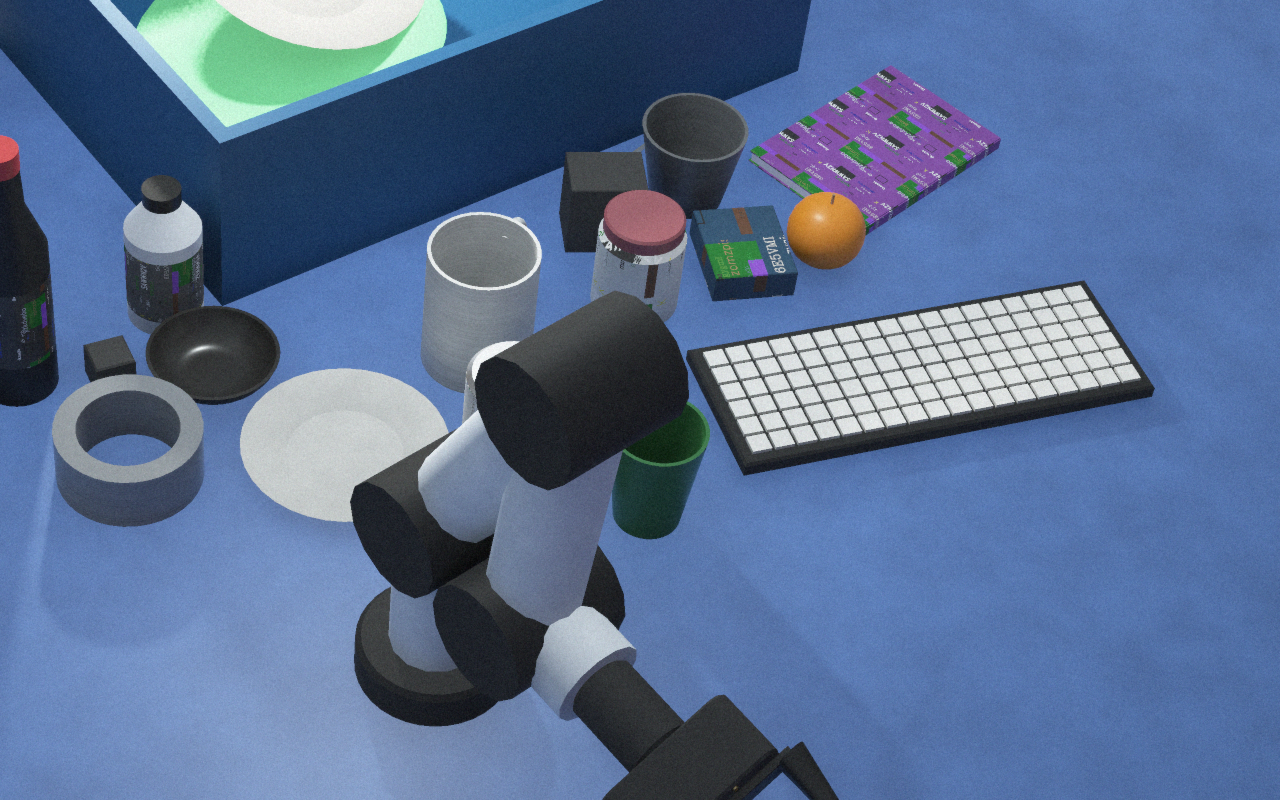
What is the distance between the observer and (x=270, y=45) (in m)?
2.222

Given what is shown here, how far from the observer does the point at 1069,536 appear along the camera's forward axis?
6.494ft

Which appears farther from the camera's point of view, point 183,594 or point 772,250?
point 772,250

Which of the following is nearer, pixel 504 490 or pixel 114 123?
pixel 504 490

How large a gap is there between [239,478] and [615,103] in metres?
0.501

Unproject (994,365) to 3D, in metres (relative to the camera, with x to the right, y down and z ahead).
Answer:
(0.286, -0.028, 2.082)

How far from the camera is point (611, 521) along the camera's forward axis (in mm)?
1941

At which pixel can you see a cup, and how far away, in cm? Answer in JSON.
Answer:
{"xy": [692, 148], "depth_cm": 221.4}

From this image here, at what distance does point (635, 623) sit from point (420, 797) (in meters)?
0.220

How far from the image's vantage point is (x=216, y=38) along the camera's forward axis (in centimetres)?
223.1

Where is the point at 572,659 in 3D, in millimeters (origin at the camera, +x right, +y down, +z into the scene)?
(-43, 164, 1634)

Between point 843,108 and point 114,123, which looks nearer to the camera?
point 114,123

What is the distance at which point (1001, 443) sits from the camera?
6.697ft

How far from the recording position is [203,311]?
201.5cm

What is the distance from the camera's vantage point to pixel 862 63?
2361mm

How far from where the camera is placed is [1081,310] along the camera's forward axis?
2.134 m

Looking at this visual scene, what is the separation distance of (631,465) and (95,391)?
40.4cm

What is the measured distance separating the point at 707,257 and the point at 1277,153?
57.2 centimetres

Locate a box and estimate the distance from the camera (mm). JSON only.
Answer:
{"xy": [743, 253], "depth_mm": 2124}
